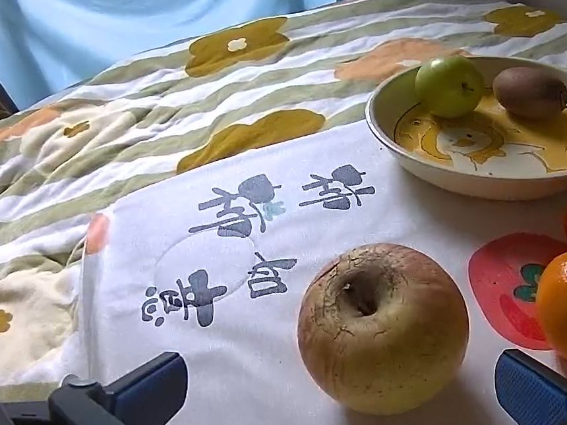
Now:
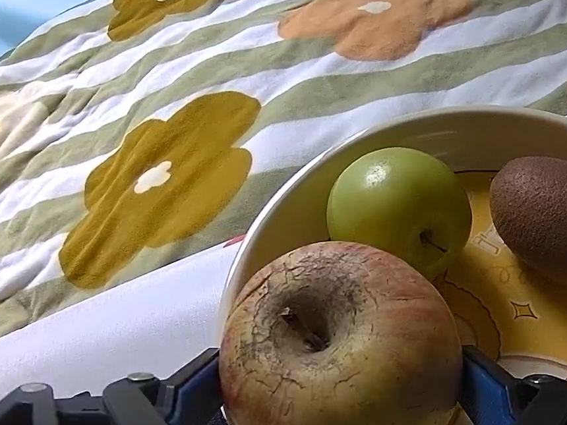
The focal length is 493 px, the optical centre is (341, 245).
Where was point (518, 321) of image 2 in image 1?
[512, 134]
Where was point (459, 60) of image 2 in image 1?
hidden
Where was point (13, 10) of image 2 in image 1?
[86, 48]
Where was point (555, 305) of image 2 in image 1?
[530, 130]
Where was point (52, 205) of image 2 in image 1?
[147, 177]
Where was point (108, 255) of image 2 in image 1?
hidden
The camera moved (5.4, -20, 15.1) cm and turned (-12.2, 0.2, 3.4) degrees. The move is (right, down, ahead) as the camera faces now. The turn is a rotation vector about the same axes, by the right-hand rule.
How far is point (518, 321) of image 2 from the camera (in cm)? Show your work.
Same point in image 1: (512, 134)
Lens distortion: too large to triangulate
Depth ≈ 18.7 cm
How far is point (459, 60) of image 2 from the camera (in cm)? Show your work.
Same point in image 1: hidden, so can't triangulate
Depth ≈ 59.5 cm
